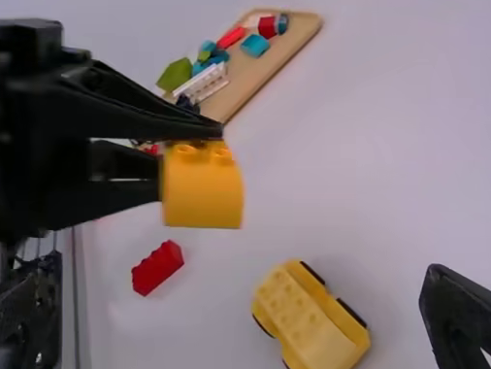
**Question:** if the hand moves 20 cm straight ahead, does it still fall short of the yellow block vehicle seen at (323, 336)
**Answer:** no

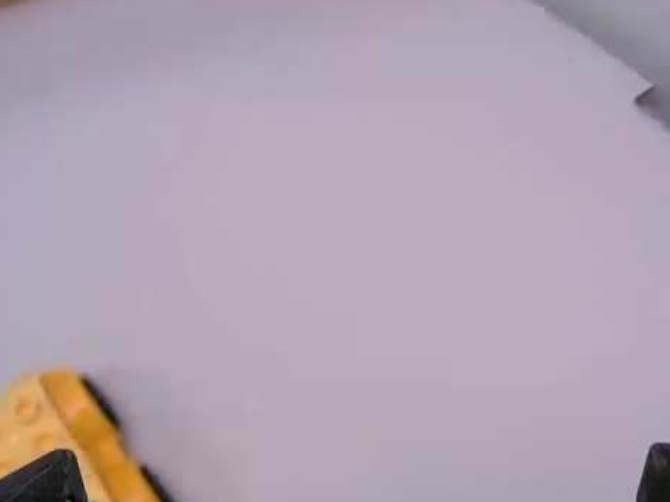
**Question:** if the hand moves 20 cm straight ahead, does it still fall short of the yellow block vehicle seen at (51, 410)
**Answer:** no

